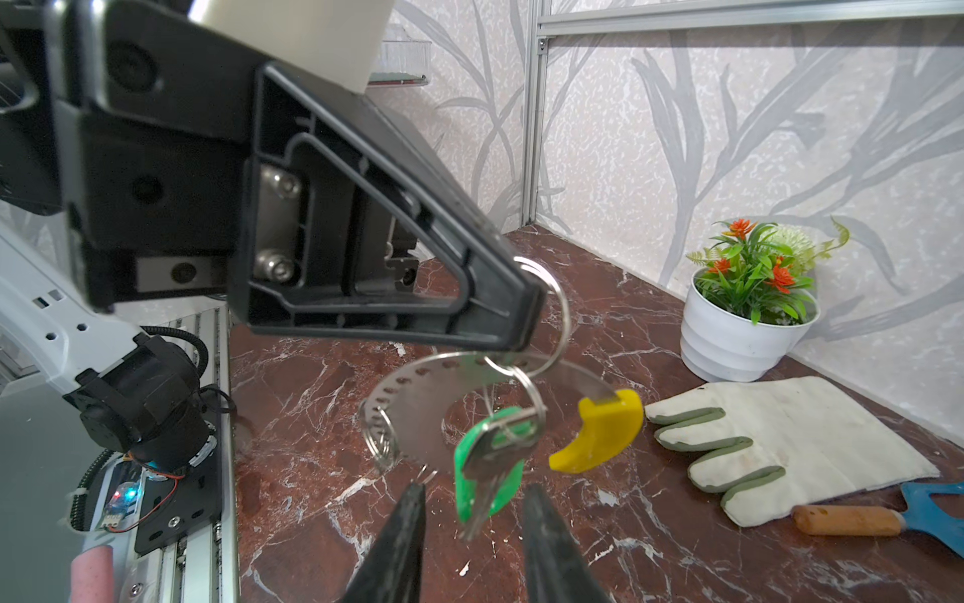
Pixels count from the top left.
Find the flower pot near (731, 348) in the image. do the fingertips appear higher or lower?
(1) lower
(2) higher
(1)
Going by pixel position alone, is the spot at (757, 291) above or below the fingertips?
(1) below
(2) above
(2)
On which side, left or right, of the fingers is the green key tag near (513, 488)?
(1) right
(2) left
(1)
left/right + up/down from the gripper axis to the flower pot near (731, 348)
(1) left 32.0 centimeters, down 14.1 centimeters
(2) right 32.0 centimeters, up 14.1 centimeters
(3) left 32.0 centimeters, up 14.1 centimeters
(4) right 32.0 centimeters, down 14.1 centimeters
(4)
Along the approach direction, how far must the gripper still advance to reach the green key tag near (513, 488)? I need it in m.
0.015 meters
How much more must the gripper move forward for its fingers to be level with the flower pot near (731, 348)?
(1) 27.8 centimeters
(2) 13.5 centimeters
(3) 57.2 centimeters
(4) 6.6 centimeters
(1)
